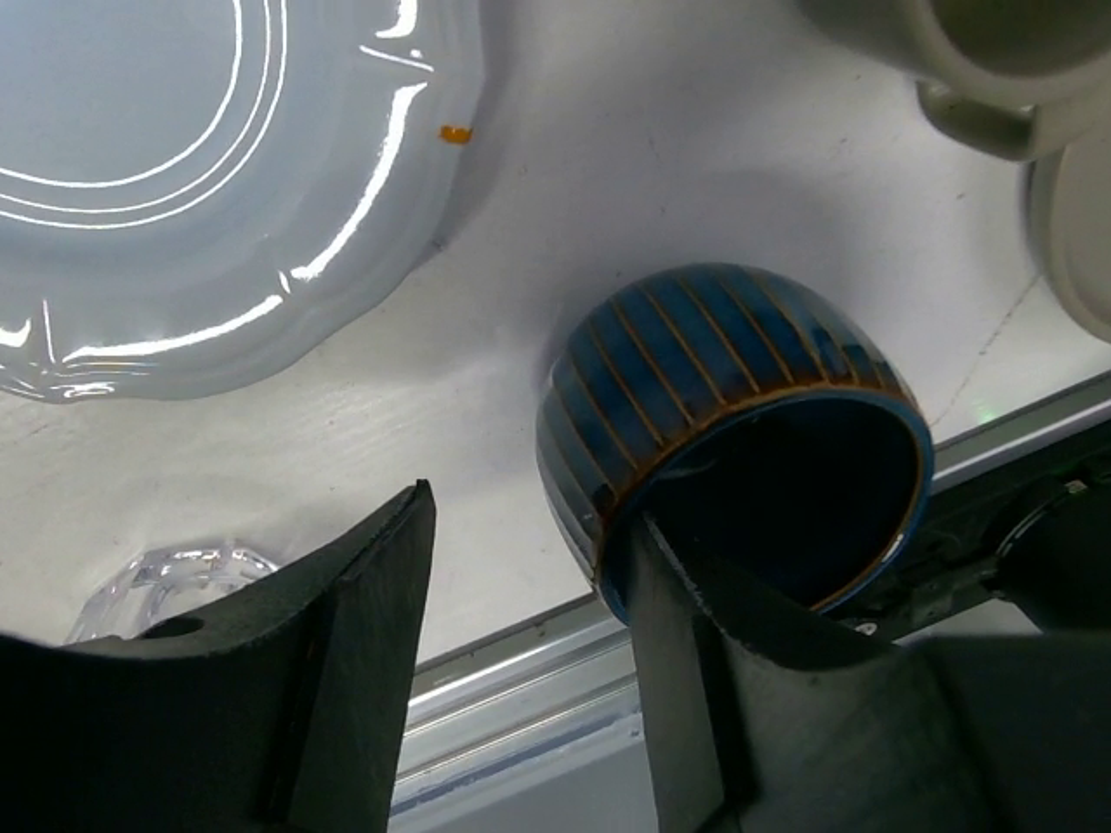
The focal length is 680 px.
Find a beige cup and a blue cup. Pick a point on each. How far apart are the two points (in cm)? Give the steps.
Beige cup: at (1012, 73), depth ≈ 11.0 cm
Blue cup: at (719, 403), depth ≈ 12.4 cm
Gap across the image ≈ 7.0 cm
Depth gap = 12.4 − 11.0 = 1.4 cm
Total distance = √(gap across the image² + depth gap²) = √(7.0² + 1.4²) = 7.1 cm
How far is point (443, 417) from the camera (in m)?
0.18
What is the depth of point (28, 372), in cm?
13.8
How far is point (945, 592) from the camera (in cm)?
26.4
